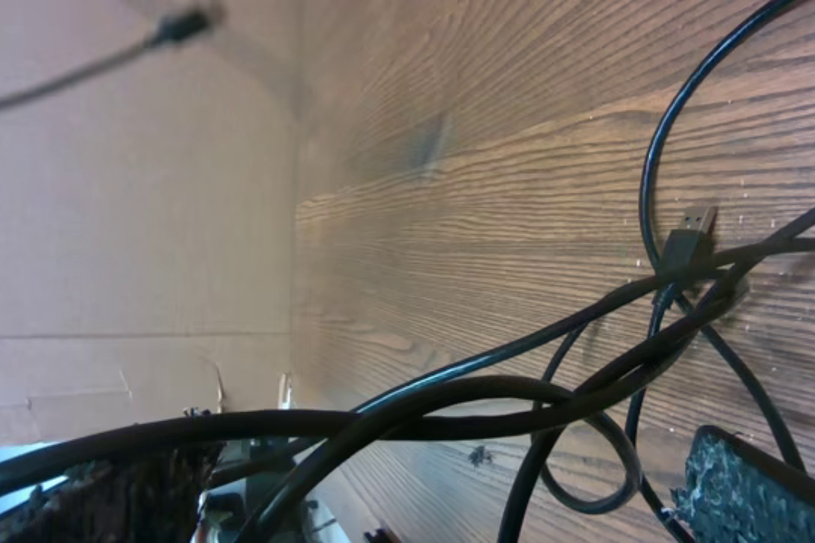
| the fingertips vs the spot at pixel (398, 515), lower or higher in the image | Higher. |
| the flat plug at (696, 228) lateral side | Right. |
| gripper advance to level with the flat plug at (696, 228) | 136 millimeters. |
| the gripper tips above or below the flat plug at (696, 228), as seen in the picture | Below. |
